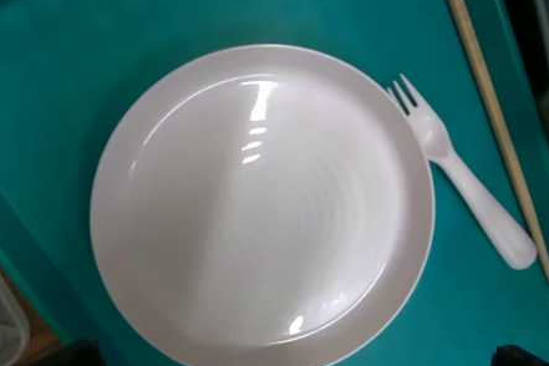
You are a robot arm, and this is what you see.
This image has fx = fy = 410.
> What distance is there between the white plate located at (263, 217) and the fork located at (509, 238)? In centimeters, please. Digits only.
16.1
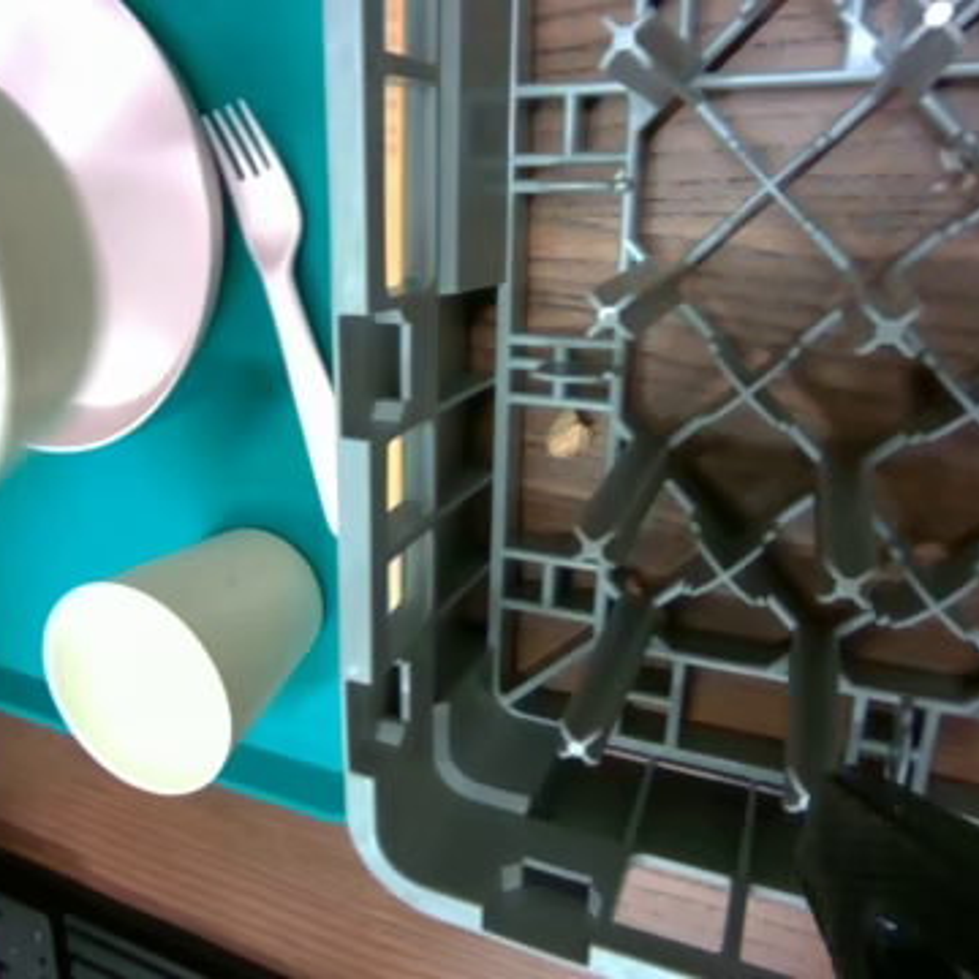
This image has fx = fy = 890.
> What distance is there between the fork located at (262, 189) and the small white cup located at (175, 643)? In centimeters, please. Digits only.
15.5
